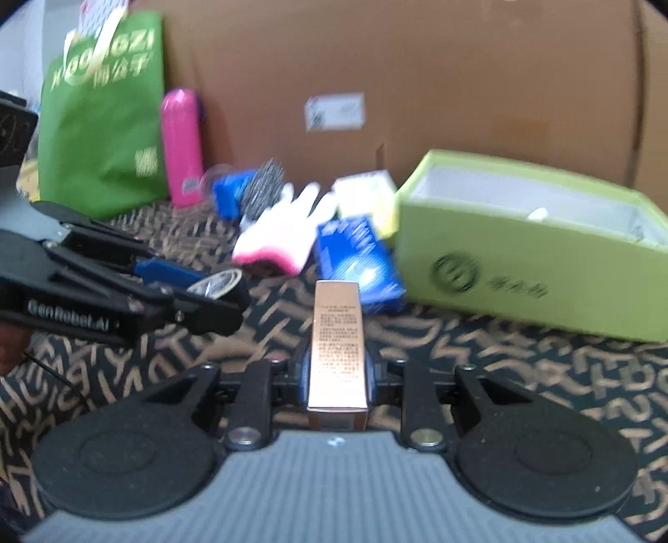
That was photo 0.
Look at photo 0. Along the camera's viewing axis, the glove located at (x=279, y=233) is 29.8 cm out.
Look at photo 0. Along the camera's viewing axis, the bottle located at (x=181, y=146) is 42.3 cm out.
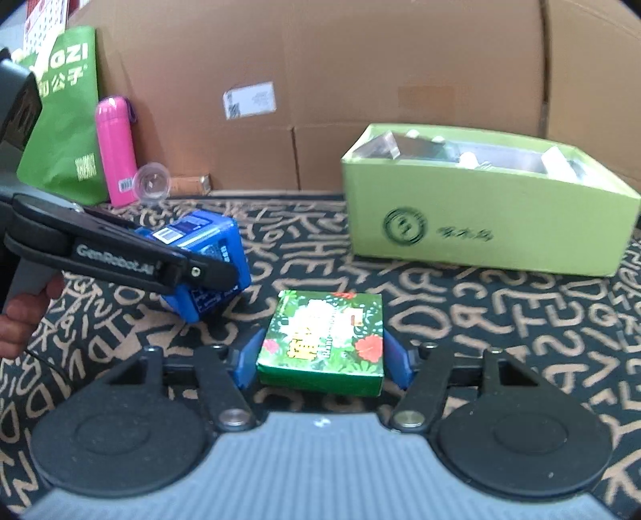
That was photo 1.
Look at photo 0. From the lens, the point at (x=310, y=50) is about 32.2 cm away.
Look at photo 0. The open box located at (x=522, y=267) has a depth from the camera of 18.8 cm.
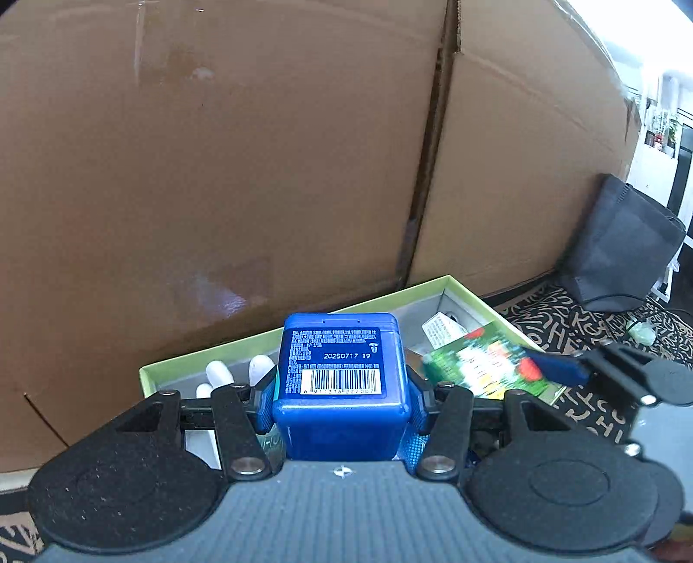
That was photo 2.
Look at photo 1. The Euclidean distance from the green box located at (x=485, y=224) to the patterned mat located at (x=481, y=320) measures 7.0 cm.
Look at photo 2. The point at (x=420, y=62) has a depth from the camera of 17.7 cm.
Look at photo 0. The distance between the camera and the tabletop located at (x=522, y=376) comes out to 16.7 cm.
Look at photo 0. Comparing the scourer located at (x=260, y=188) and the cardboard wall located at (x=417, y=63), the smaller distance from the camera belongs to the cardboard wall.
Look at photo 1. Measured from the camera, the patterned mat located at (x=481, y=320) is 17.9 cm away.
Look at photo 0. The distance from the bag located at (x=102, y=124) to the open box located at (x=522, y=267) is 62.0 cm.
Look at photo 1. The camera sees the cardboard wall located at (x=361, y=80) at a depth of 30.8 cm.
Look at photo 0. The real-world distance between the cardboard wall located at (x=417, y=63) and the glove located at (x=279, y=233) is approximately 24.7 cm.
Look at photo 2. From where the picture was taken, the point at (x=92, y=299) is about 14.3 cm away.
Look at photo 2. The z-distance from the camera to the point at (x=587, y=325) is 41.3 cm.
